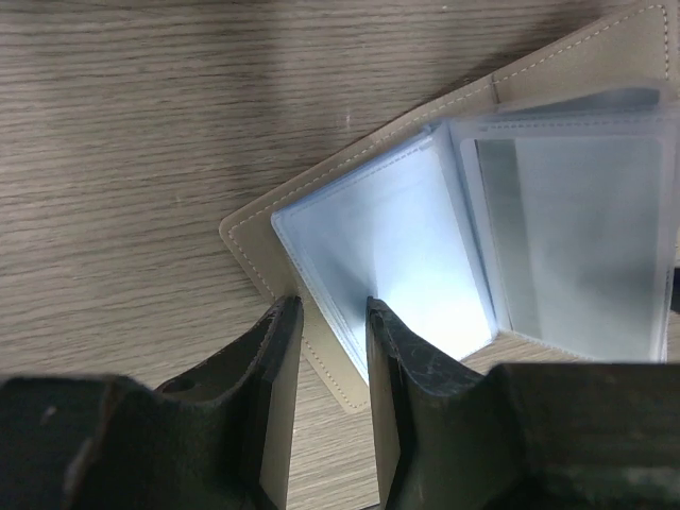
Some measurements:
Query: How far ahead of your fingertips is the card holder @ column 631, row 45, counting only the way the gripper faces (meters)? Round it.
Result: 0.07 meters forward.
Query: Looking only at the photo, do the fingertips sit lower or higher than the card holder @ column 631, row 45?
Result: The fingertips are lower in the photo.
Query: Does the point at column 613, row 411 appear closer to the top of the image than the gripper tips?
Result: No.
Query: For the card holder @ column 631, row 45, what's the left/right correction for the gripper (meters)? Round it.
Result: Maybe 0.11 meters to the right.
